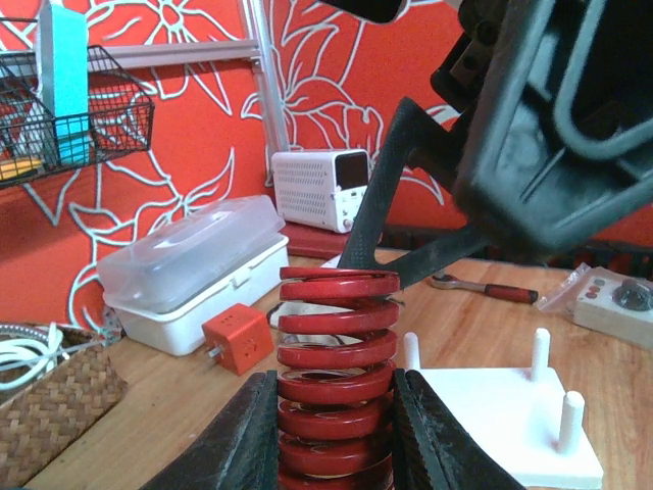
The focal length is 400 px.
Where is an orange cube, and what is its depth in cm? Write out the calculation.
Position in the image: (240, 337)
Endpoints: (224, 310), (256, 364)
Span in the image = sqrt((256 - 224)^2 + (364 - 310)^2) = 63 px
Real span ≈ 7.9 cm
Depth = focal length * real span / span in the image = 400 * 7.9 / 63 = 50.2 cm
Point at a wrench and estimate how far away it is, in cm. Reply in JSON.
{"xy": [485, 288], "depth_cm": 56.1}
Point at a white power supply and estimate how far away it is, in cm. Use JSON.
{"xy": [316, 190], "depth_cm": 73.6}
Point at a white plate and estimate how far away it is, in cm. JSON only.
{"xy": [510, 408], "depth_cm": 36.2}
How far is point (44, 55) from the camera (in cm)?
41.5
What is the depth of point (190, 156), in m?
0.723
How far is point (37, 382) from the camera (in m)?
0.383
